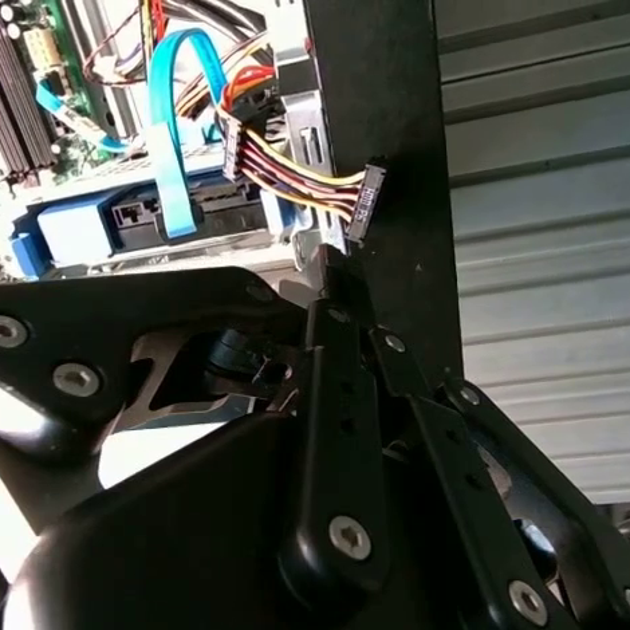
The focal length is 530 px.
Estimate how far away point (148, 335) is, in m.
0.093
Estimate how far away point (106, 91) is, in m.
0.328
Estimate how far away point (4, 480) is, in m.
0.069
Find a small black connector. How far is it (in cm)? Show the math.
Pixel: (374, 173)
Edges: (355, 240), (378, 163)
Apparent size = √((378 − 355)² + (240 − 163)²) = 80 px
True size ≈ 2.4 cm
Distance from the camera = focal length × true size / apparent size = 530 × 2.4 / 80 = 15.9 cm
